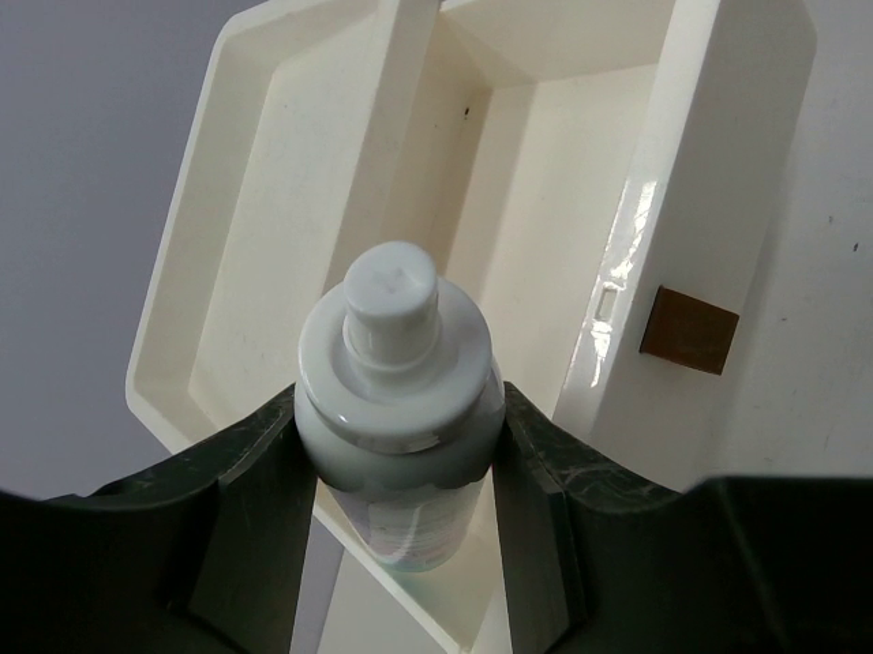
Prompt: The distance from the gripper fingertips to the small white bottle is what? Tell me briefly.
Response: 4.8 cm.

